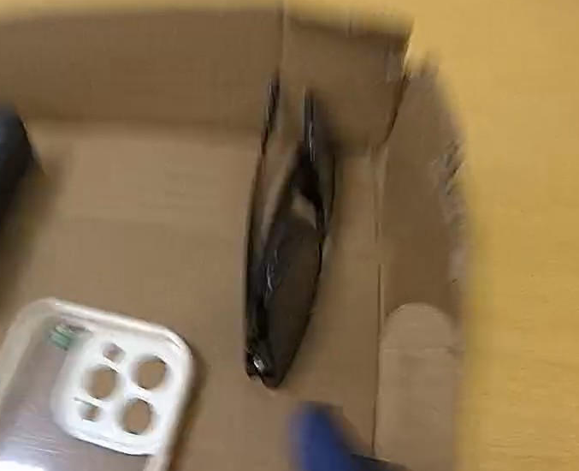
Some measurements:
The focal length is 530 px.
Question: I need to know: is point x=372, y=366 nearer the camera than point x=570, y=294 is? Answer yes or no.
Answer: yes

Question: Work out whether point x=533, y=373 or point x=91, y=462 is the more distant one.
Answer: point x=533, y=373

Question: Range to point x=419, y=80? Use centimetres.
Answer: 23.5 cm

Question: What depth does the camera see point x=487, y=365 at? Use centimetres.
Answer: 24.0 cm

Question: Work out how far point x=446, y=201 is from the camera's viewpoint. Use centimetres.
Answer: 18.8 cm

